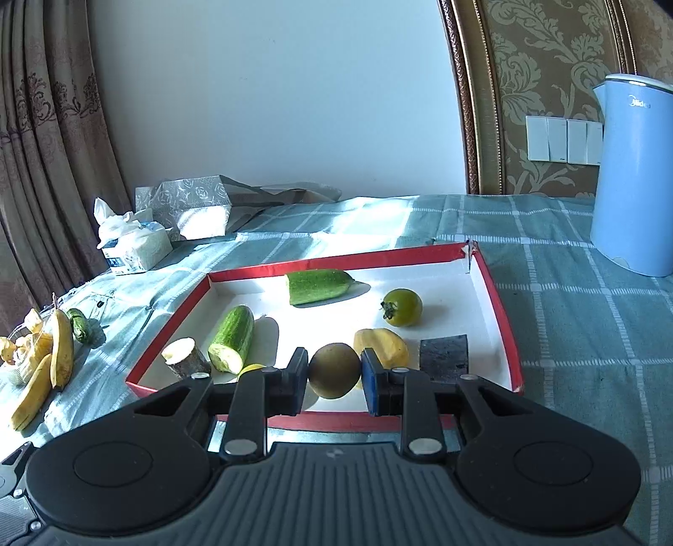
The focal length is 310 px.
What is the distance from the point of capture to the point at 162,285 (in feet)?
1.48

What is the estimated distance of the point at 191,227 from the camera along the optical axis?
1.905 feet

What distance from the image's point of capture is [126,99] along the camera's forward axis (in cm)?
84.8

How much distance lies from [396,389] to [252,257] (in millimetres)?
410

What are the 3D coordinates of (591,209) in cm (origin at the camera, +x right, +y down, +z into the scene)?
(42.8, -11.6, 38.4)

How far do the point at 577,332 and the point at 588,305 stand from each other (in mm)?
47

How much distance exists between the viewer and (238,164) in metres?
0.83

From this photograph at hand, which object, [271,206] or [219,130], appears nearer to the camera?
[271,206]

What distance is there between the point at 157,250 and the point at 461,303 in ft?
1.81

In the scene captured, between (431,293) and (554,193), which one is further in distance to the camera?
(554,193)

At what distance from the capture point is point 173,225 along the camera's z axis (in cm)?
59.5

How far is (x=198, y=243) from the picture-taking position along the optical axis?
1.923ft

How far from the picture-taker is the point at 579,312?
9.05 inches

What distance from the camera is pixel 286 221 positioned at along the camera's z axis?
1.887 feet

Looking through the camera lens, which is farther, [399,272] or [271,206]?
[271,206]

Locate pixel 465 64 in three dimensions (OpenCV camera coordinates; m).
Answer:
(0.238, -0.391, 0.435)

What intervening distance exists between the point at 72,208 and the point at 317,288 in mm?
1051

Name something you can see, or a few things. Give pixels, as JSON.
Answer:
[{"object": "blue kettle", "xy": [635, 177]}]
